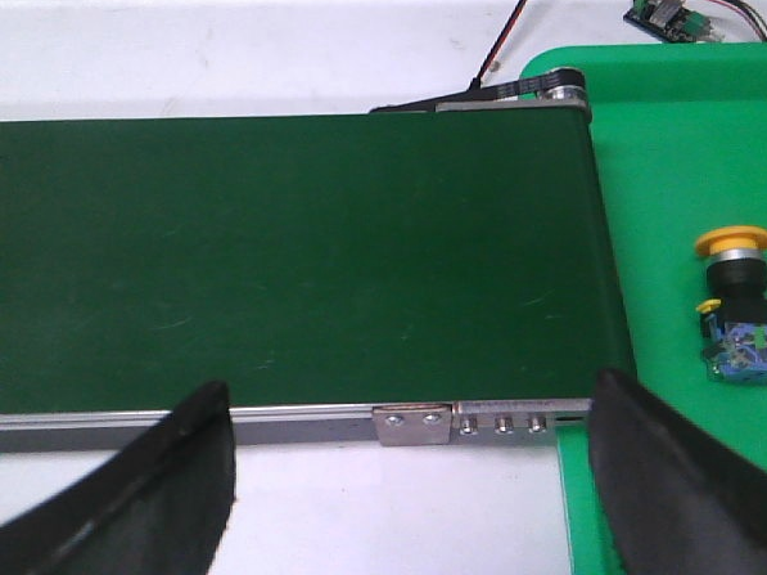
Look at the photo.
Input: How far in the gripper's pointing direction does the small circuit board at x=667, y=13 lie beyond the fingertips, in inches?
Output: 14.0 inches
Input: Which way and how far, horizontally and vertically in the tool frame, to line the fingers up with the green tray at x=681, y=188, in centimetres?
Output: 15.6 centimetres to the right, then 2.6 centimetres down
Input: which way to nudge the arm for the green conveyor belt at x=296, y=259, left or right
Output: Left
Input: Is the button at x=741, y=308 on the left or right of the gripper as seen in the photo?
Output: Right
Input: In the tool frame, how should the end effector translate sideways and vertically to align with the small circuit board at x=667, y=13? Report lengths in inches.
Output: 6.6 inches to the right, then 2.8 inches up
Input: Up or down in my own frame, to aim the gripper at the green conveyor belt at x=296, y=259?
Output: Down
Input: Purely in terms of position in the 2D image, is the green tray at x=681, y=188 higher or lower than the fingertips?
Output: Higher
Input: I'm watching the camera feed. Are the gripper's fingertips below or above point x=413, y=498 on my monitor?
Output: Above
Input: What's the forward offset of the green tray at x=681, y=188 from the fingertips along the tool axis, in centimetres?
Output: 26.6 centimetres
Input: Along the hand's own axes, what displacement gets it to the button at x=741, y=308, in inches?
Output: 6.2 inches to the right, then 2.5 inches down, then 7.2 inches forward
